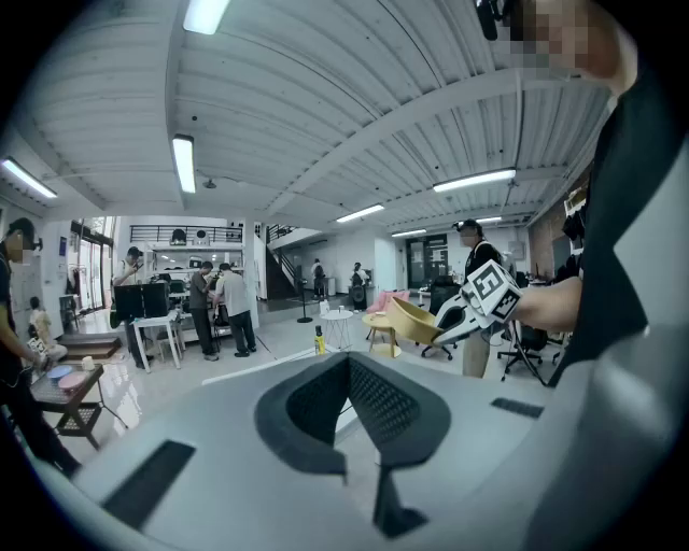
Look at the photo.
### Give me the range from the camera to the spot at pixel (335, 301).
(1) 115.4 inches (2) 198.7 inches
2

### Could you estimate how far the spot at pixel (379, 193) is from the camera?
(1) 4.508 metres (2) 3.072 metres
2

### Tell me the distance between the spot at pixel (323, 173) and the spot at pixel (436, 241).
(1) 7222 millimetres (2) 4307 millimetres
2

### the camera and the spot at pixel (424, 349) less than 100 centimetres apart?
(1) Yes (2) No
2

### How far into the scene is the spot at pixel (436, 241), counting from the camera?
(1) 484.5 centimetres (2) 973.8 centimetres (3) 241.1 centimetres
1

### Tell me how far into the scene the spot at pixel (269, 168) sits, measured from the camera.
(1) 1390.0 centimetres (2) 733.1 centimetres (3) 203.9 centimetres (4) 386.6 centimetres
3

